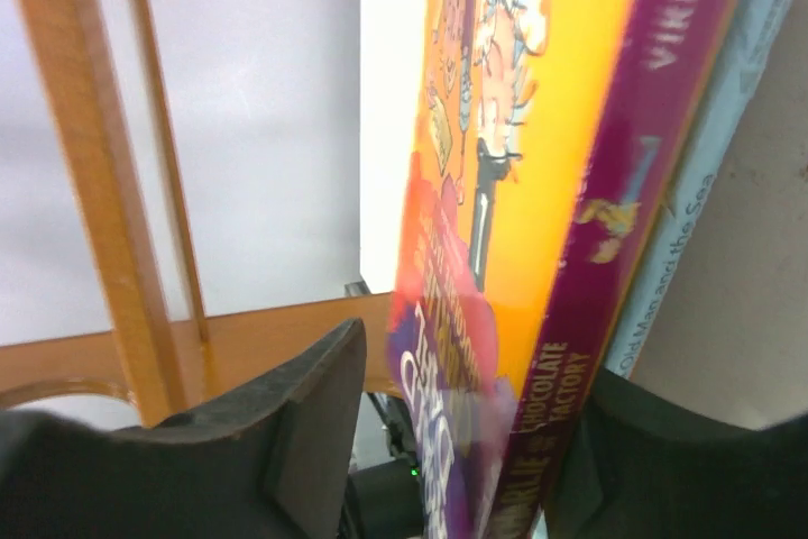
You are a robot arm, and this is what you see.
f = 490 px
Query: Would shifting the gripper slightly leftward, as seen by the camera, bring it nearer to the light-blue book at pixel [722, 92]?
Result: no
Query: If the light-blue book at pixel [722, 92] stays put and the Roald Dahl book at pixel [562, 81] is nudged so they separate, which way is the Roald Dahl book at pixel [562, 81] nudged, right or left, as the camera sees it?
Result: left
